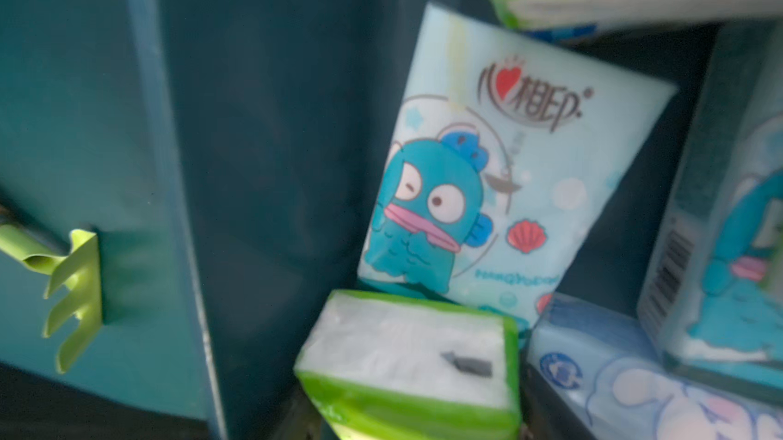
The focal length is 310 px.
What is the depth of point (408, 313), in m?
0.081
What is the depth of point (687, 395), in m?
0.074
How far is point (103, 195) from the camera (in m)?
0.171
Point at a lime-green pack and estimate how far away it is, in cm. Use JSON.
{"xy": [408, 367], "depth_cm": 7.2}
